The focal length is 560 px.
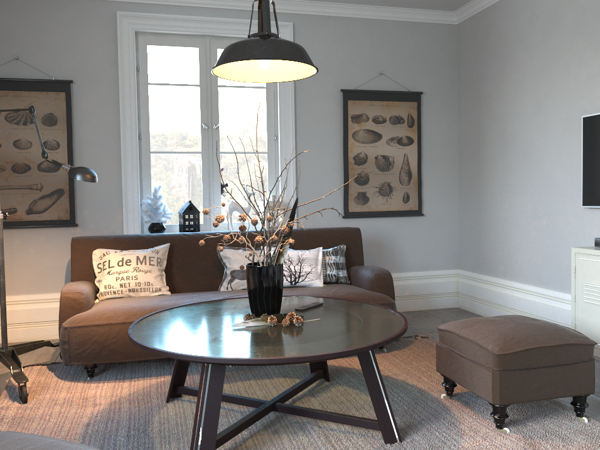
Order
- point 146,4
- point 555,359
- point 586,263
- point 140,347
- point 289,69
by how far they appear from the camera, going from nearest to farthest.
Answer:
point 140,347, point 555,359, point 289,69, point 586,263, point 146,4

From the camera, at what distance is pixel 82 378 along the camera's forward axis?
329 centimetres

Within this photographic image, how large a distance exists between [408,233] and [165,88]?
98.1 inches

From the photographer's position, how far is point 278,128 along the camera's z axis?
4.80 meters

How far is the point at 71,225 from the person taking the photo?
4.33 meters

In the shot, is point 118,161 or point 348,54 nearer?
point 118,161

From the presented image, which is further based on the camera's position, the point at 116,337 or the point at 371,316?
the point at 116,337

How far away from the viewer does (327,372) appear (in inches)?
125

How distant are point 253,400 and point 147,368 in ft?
3.56

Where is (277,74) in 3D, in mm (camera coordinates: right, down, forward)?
(-117, -768, 2827)

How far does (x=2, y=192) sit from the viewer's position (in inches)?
165

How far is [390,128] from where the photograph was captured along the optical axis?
5.01 metres

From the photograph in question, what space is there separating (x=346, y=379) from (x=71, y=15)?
3419mm

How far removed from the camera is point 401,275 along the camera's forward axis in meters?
5.13

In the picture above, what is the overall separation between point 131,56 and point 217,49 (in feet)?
2.31

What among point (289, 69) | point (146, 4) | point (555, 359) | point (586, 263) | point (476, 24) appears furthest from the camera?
point (476, 24)

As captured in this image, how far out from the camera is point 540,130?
415 centimetres

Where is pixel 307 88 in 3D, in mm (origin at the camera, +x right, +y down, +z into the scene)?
(68, -1191, 4832)

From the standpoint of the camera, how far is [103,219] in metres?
4.43

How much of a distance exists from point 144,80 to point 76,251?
1.54 m

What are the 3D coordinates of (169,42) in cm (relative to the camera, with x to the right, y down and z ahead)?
(-107, -150, 454)

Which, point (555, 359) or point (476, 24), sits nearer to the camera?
point (555, 359)

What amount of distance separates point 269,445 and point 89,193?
2792 millimetres
